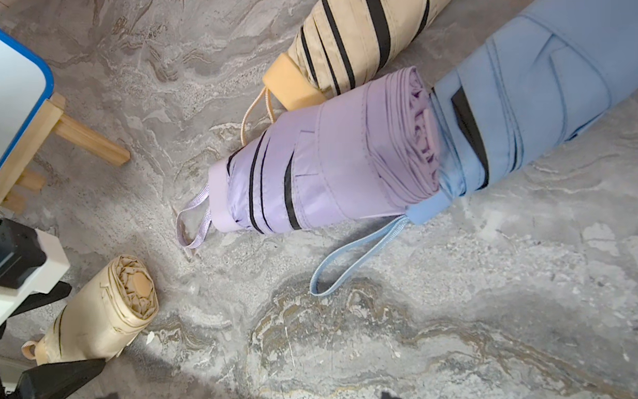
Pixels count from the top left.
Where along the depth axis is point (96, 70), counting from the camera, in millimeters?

357 millimeters

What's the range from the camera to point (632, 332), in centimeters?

20.2 centimeters

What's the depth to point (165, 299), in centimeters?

28.9 centimeters

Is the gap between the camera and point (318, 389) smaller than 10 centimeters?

no

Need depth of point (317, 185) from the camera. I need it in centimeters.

19.7 centimeters

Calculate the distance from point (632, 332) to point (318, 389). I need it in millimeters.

168 millimeters

